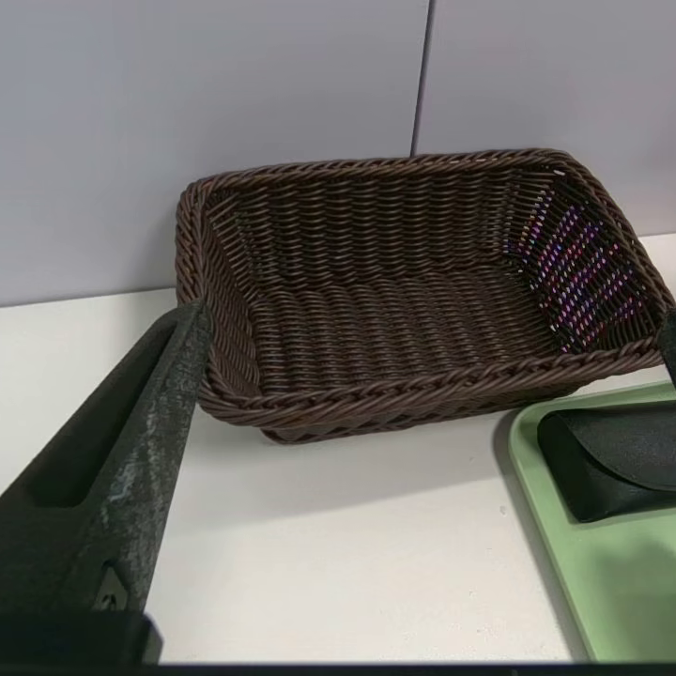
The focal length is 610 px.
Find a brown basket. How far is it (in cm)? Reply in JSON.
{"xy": [430, 287], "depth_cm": 49.3}
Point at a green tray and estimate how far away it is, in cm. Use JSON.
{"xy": [618, 557], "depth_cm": 37.3}
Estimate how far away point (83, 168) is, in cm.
39.4
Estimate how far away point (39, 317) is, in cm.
46.5
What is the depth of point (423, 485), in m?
0.40
